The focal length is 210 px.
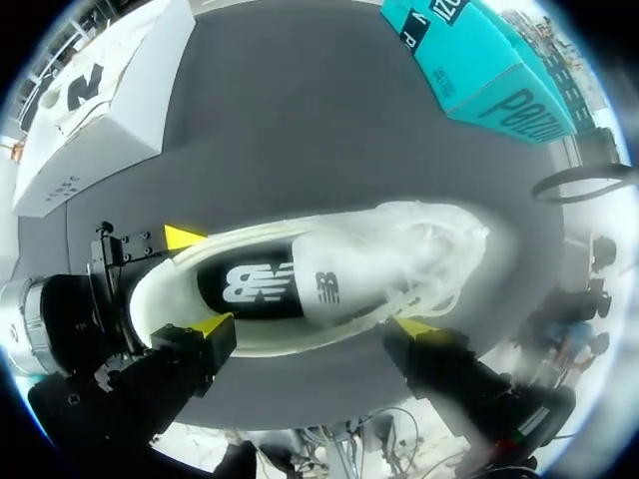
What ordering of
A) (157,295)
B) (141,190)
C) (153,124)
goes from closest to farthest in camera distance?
1. (157,295)
2. (153,124)
3. (141,190)

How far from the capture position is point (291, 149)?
0.19 metres

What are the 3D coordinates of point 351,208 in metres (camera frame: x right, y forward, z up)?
(0.037, 0.199, 0.031)

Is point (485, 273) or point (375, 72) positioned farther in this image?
point (485, 273)

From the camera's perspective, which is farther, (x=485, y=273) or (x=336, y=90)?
(x=485, y=273)

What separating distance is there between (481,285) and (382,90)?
29.3cm

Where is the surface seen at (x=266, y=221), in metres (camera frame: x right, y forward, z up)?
(-0.043, 0.190, 0.018)

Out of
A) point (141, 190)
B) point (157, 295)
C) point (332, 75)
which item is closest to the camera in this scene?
point (157, 295)

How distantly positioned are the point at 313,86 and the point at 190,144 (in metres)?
0.15

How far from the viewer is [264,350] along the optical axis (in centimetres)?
11.1

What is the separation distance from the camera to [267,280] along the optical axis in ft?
0.49

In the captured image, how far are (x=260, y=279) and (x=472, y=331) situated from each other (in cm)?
30.4

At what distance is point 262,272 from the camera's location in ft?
0.49

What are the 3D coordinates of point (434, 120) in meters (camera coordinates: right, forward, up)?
(0.160, 0.210, 0.158)

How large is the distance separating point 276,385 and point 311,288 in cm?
16.1

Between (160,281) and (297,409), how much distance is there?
0.726 feet

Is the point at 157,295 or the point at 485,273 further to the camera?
the point at 485,273

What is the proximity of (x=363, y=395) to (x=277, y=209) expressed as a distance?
243 millimetres

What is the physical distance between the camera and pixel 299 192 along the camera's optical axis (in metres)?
0.19

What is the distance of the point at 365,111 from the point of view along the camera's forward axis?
0.20m

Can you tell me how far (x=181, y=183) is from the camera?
0.18 m

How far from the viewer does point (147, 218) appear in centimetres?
17.5

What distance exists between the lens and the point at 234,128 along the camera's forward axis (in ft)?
0.60
